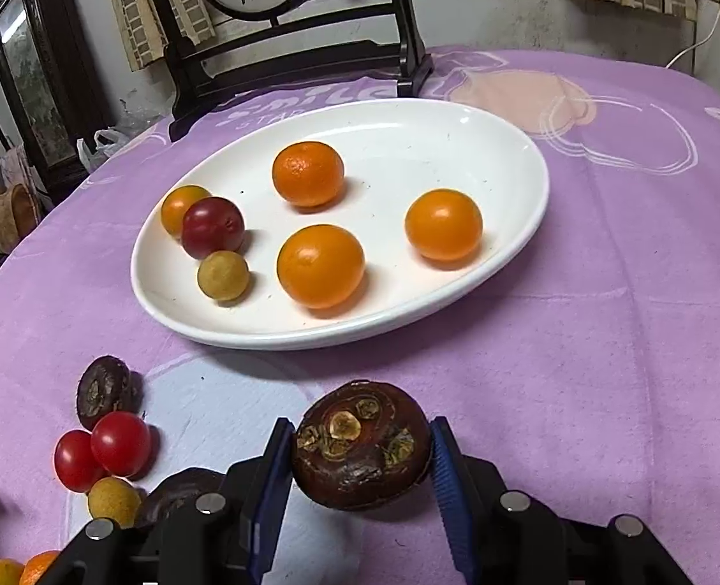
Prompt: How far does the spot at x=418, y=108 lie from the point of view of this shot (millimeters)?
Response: 282 mm or so.

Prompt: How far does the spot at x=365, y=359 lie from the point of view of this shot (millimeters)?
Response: 164 mm or so.

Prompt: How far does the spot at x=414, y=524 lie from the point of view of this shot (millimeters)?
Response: 112 mm or so.

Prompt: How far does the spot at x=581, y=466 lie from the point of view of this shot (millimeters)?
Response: 111 mm or so.

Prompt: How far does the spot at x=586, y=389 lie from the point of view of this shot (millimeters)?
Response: 131 mm or so.

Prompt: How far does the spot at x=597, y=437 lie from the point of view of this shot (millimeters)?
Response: 116 mm or so.

